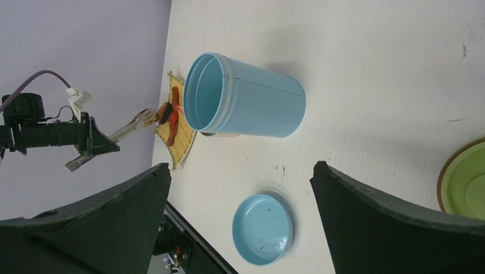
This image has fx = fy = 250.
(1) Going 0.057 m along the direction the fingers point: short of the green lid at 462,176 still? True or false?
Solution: False
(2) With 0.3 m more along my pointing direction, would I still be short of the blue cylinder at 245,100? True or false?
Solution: False
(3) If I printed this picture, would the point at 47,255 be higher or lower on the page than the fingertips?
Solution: Lower
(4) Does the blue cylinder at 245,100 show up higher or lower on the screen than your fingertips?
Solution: Higher
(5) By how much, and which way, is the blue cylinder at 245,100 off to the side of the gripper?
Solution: 0.004 m to the right
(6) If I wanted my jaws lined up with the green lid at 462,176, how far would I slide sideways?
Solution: 0.205 m to the right
